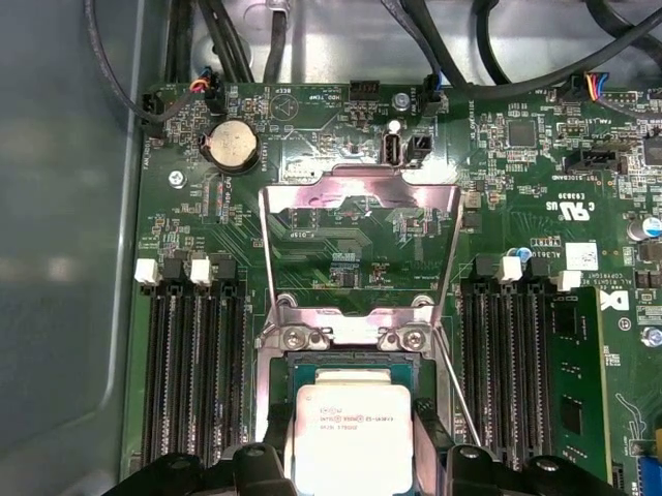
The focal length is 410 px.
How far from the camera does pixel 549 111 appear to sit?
0.177 m

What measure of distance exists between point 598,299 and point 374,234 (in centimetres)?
8.2

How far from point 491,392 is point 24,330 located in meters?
0.158

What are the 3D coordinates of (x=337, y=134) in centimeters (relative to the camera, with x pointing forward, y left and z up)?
(17.5, -0.4, 5.0)

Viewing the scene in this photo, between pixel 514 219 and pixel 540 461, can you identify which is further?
pixel 514 219

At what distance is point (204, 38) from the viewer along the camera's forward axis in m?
0.198

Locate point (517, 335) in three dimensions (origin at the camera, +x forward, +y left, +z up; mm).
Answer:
(160, -74, -33)

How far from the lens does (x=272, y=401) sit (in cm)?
16.0

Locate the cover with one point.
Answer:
(362,186)

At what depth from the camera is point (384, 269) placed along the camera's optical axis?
0.168m

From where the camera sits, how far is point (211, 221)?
17.1 centimetres

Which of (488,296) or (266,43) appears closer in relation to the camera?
(488,296)

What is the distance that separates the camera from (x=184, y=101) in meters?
0.162

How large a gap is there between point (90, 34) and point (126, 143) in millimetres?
42

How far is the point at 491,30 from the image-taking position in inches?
7.70

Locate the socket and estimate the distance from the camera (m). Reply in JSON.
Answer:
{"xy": [352, 364], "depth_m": 0.159}

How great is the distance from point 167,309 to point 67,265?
42 mm

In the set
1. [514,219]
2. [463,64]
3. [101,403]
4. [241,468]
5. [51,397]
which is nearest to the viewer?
[241,468]

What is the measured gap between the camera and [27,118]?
112mm
